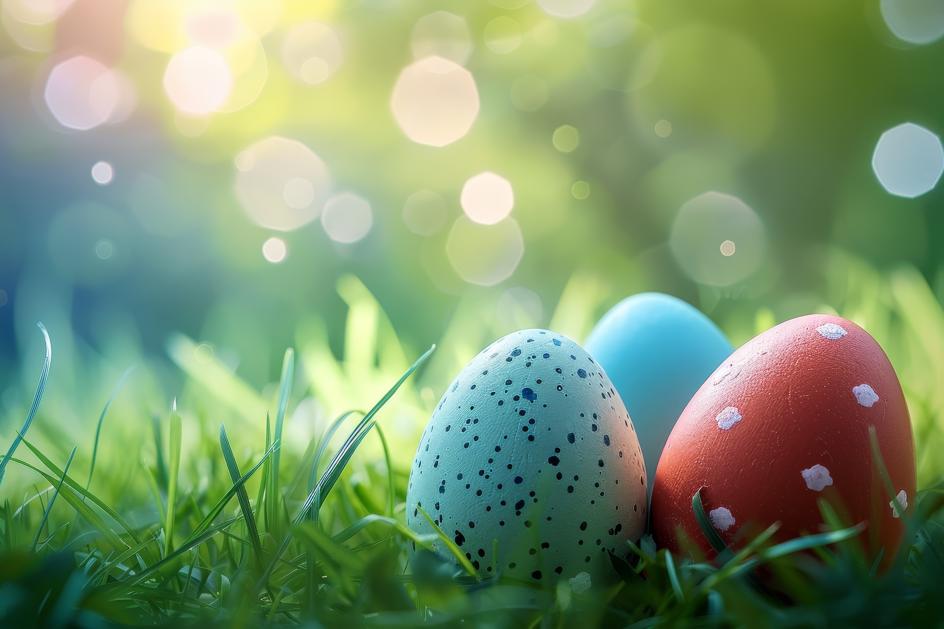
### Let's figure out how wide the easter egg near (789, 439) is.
4.2 cm.

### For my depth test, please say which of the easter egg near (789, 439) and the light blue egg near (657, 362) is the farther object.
The light blue egg.

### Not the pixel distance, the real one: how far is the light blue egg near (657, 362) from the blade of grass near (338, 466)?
7.5 cm.

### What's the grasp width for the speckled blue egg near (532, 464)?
4.3 cm.

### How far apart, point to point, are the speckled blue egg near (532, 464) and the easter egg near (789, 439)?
4.4 cm.

